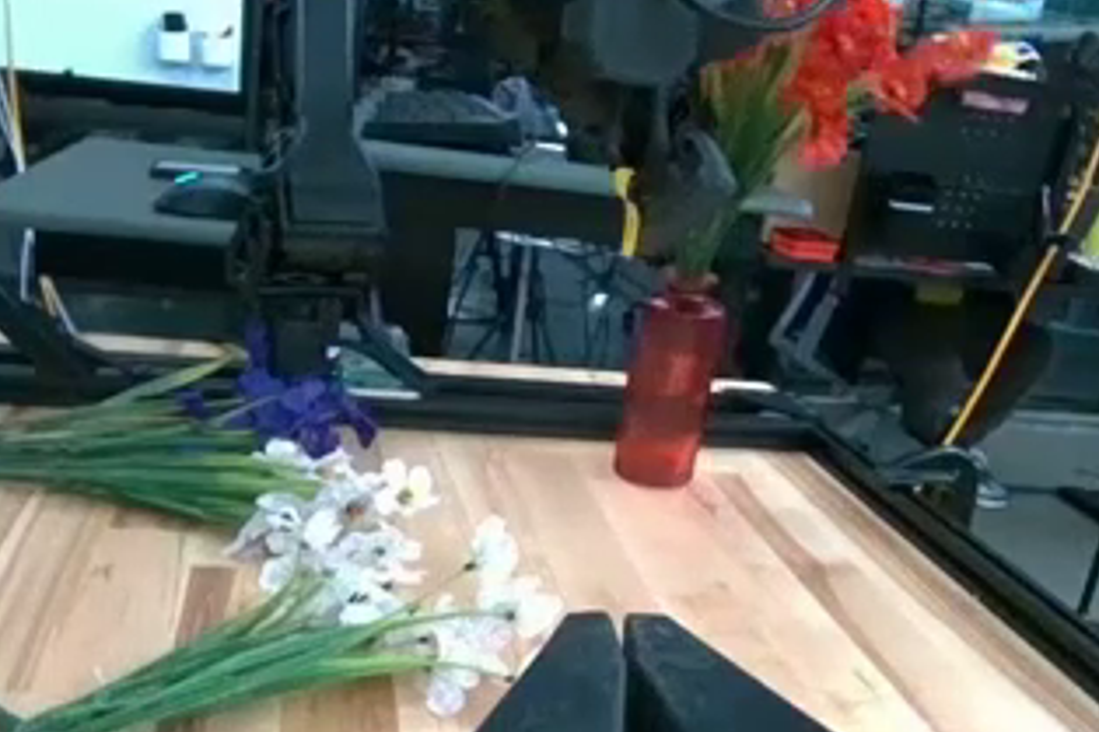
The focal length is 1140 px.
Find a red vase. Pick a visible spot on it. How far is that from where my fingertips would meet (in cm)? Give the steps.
Where the fingertips would meet: at (642, 662), depth ≈ 10.9 cm
Red vase: at (673, 383), depth ≈ 68.7 cm
Ahead = object depth - fingertip depth = 68.7 - 10.9 = 57.8 cm
Right of the fingertips ≈ 7.5 cm
Down from the fingertips ≈ -7.0 cm
Total distance = √(ahead² + right² + down²) = √(57.8² + 7.5² + (-7.0)²) = 58.7 cm
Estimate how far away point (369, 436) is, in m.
0.694
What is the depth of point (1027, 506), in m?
3.441
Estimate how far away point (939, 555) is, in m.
0.656
